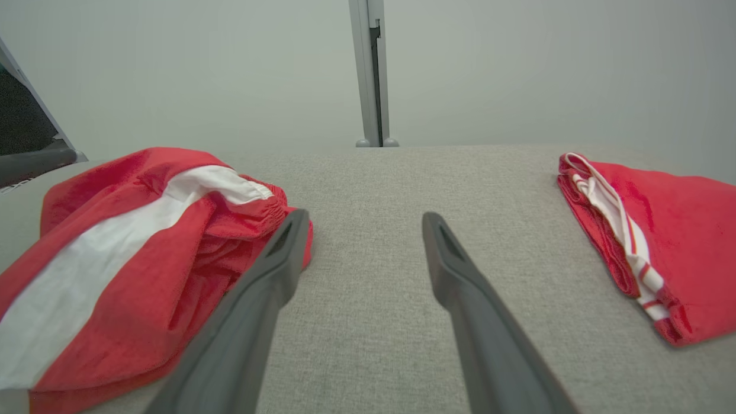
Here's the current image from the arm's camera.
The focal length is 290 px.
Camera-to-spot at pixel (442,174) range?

34.1 centimetres

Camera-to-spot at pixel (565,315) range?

19.1 centimetres

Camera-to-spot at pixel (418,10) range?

53.5 centimetres

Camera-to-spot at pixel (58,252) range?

15.5 centimetres

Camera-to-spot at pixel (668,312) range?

17.3 centimetres

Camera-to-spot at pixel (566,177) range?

29.6 centimetres

